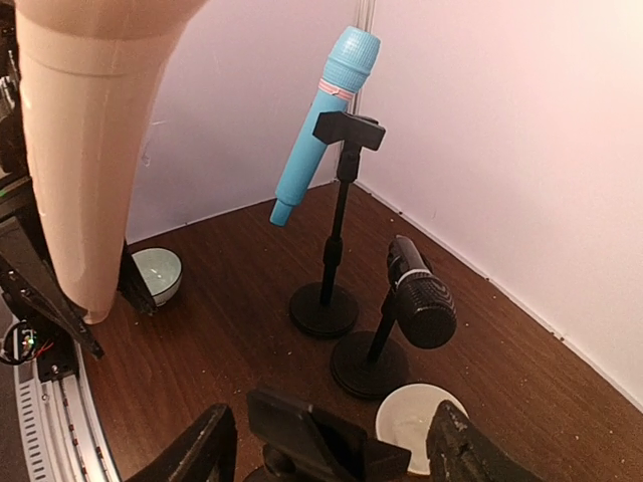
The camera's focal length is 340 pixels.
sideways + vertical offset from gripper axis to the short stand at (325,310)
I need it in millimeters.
Left: 5mm and down: 224mm.
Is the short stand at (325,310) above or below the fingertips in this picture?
Above.
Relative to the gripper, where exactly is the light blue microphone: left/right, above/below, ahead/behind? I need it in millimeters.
Right: 23mm, up: 129mm and forward: 264mm.
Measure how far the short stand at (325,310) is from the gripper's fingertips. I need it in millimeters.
~432mm.
